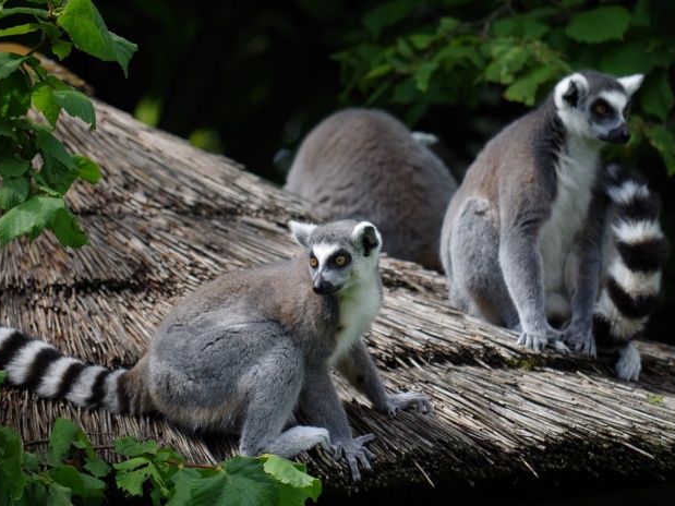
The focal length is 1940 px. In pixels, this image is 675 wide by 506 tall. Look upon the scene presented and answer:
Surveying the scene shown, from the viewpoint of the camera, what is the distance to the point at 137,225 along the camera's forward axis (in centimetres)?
1076

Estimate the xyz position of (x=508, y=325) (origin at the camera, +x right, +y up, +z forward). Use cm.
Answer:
(106, -45, 1197)

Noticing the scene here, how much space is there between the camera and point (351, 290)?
26.2 feet

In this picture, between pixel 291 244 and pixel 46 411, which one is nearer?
pixel 46 411

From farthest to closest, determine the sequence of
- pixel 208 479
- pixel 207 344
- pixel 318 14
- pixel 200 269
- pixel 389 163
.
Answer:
pixel 318 14 > pixel 389 163 > pixel 200 269 > pixel 207 344 > pixel 208 479

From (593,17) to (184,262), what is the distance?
5.71m

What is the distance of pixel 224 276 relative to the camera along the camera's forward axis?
28.4ft

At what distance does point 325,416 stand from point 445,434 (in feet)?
1.87

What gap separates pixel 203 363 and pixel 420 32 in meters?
10.0

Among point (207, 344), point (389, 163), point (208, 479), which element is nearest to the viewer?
point (208, 479)

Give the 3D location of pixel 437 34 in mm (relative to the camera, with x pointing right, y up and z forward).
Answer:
(831, 1811, 16049)

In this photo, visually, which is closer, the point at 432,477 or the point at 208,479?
the point at 208,479

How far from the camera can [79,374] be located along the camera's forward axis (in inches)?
312

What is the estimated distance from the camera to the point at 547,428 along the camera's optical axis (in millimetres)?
8190

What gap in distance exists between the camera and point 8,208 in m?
5.64

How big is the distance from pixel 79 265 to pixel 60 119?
2461mm

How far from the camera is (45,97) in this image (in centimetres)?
599

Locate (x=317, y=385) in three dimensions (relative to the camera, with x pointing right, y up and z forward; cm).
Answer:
(-8, -53, 770)

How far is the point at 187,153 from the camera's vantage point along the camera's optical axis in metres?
13.1

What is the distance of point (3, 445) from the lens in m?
6.02

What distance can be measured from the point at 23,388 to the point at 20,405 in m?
0.18

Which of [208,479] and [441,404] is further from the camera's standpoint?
[441,404]

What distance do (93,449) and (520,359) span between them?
3.56m
